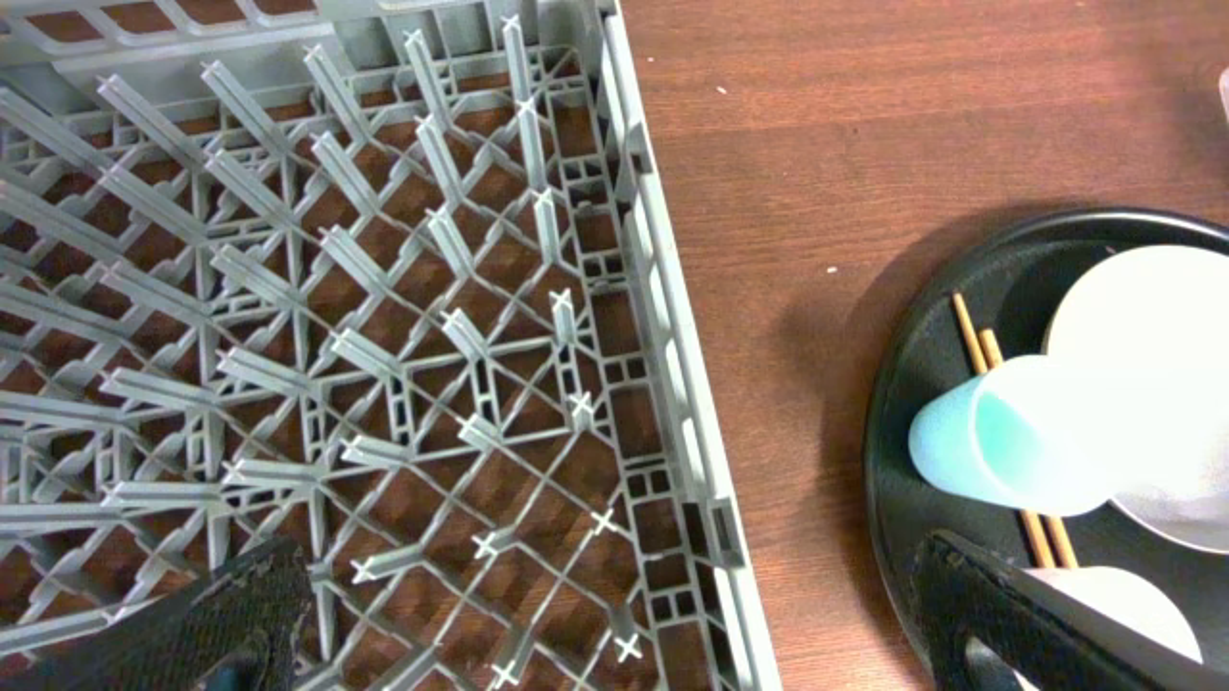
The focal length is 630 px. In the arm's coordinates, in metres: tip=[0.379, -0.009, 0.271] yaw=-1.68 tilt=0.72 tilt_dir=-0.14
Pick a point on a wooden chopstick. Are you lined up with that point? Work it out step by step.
Wooden chopstick: at (984, 352)
Going straight down, the gripper lands at: (602, 531)
Gap right in the picture: about 0.242 m
Gap up in the picture: about 0.110 m
Picture right, in the arm's axes = (cos(yaw), sin(yaw)) = (cos(-1.68), sin(-1.68)) = (-0.109, -0.994)
Picture up, in the arm's axes = (-sin(yaw), cos(yaw)) = (0.994, -0.109)
Move = gap right * picture right + gap up * picture up = 0.242 * (-0.109, -0.994) + 0.110 * (0.994, -0.109) = (0.083, -0.253) m
New position = tip + move = (0.379, -0.009) + (0.083, -0.253) = (0.462, -0.262) m
Length of the move = sqrt(0.083^2 + (-0.253)^2) = 0.266 m
Lined up (within 0.02 m)? 0.266 >= 0.02, so no
